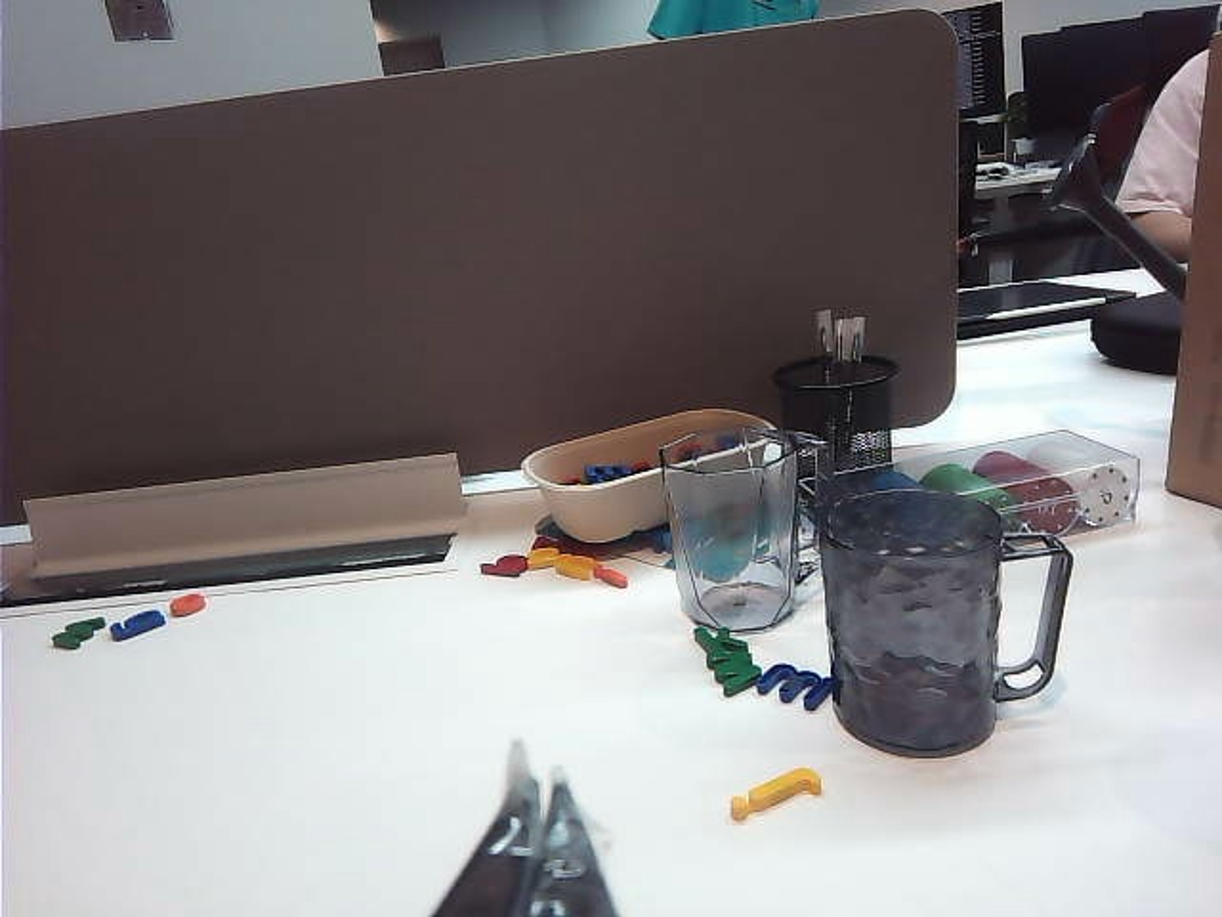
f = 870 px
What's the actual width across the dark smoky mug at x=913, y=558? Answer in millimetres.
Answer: 105mm.
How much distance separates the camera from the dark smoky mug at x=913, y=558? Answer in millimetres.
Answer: 355mm.
